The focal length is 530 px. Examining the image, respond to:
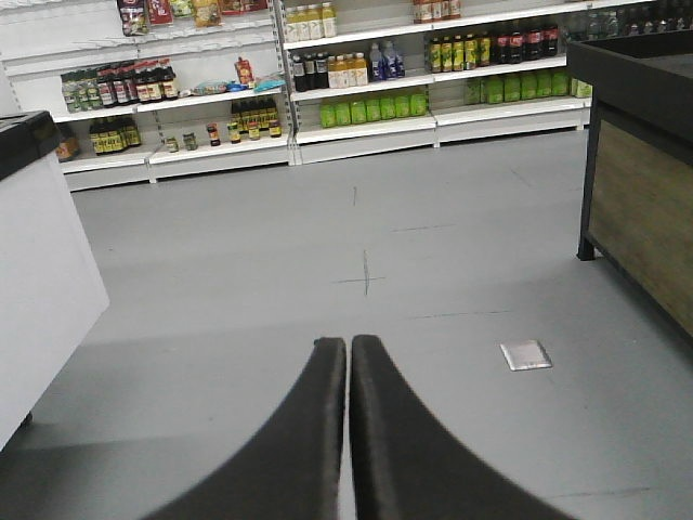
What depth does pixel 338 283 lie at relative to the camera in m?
2.035

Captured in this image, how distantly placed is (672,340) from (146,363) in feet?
5.150

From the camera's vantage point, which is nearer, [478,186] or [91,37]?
[478,186]

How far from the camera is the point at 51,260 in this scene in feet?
3.933

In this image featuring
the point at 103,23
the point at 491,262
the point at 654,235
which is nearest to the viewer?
the point at 654,235

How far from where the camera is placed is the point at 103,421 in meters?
1.509

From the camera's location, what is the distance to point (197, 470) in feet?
4.295

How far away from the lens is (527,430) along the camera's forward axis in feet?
4.248

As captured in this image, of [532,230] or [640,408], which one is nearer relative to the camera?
[640,408]

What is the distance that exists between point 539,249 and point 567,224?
0.261 meters

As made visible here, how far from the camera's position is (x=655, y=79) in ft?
4.058

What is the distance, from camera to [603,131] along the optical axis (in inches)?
65.82

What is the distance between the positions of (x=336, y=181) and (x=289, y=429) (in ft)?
9.895

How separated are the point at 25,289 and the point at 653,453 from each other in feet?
4.531

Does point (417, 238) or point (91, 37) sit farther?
point (91, 37)

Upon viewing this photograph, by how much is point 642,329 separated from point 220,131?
112.86 inches

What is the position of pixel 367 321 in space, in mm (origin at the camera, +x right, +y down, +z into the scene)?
(82, 260, 1786)

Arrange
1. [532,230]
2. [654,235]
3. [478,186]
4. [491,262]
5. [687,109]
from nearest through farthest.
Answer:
[687,109] < [654,235] < [491,262] < [532,230] < [478,186]

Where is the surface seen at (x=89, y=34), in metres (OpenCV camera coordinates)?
(-1.637, -1.355, 3.505)

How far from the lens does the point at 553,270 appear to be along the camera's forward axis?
6.327ft

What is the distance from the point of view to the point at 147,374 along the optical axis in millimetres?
1678

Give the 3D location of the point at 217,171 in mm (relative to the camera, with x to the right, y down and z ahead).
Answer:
(-819, -467, 3505)

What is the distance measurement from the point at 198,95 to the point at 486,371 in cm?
263.3
